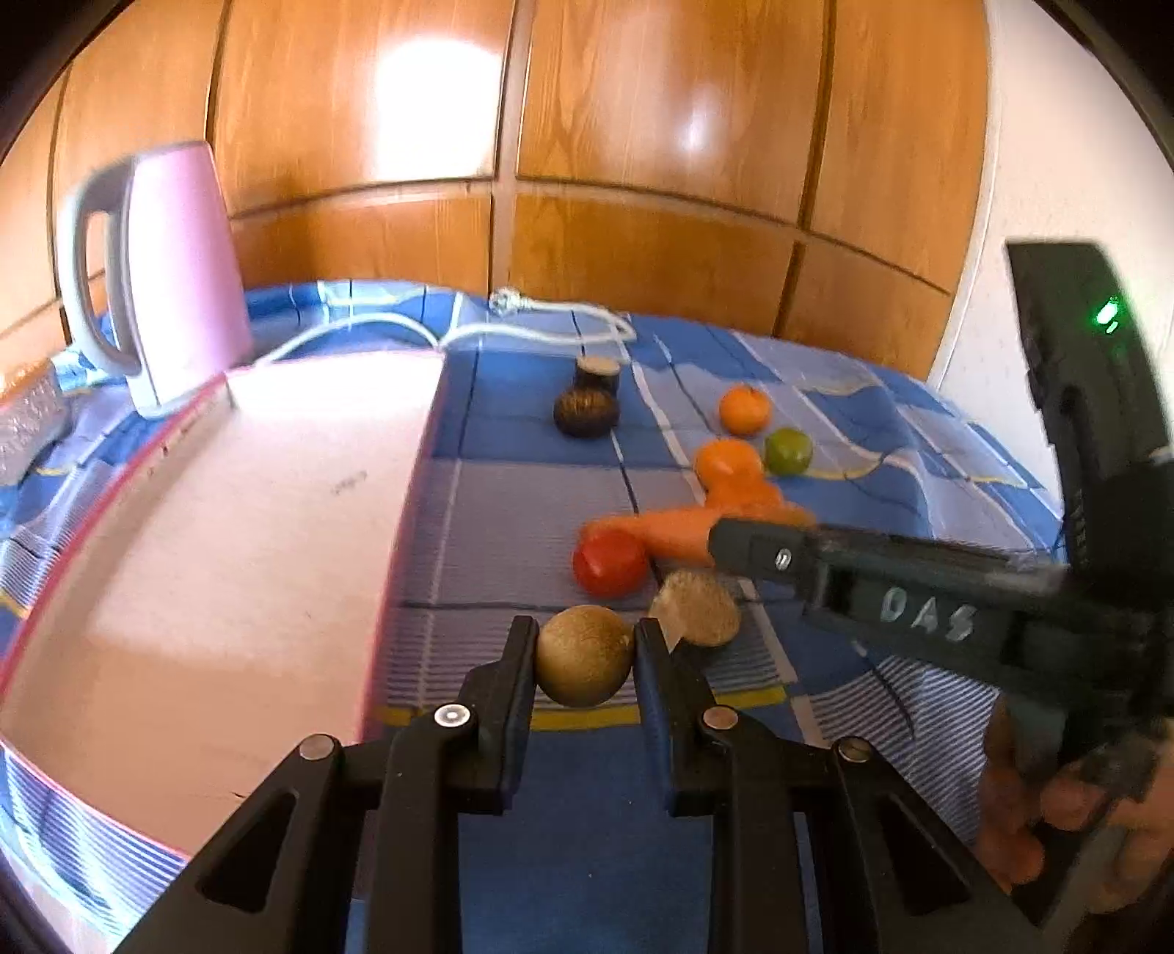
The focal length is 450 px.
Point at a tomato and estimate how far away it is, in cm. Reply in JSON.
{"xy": [609, 564], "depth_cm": 17.2}
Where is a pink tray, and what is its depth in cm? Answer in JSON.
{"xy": [210, 621], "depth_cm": 13.4}
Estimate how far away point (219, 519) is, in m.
0.179
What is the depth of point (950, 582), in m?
0.060
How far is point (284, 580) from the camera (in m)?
0.158
